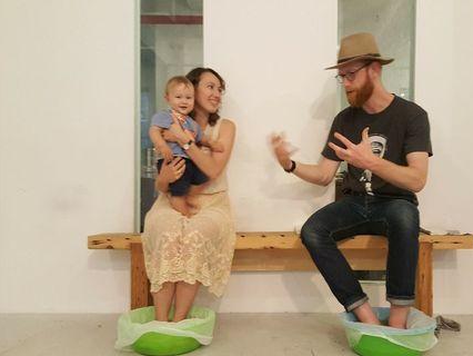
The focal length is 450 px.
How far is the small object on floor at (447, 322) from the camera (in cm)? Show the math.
Edges: (435, 322), (460, 324)
Physical size ≈ 12.6 cm
Size in the image = √((460 − 435)² + (324 − 322)²) = 25 px
Depth = focal length × physical size ÷ size in the image = 450 × 12.6 ÷ 25 = 226.8 cm
